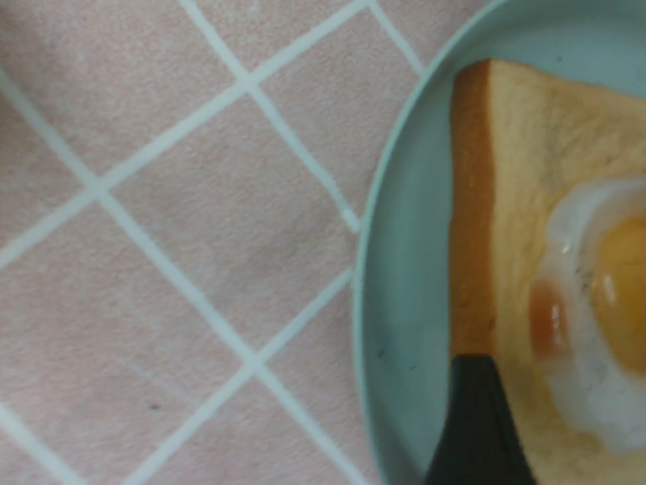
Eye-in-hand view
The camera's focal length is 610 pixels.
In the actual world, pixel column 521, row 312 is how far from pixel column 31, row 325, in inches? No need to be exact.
Roughly 4 inches

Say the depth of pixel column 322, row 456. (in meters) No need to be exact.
Roughly 0.14 meters

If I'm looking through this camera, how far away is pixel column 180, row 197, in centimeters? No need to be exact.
Roughly 13 centimeters

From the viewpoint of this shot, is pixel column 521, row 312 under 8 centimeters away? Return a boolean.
False

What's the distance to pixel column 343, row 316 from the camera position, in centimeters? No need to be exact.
Roughly 14 centimeters

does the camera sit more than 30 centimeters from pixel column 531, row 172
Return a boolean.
False

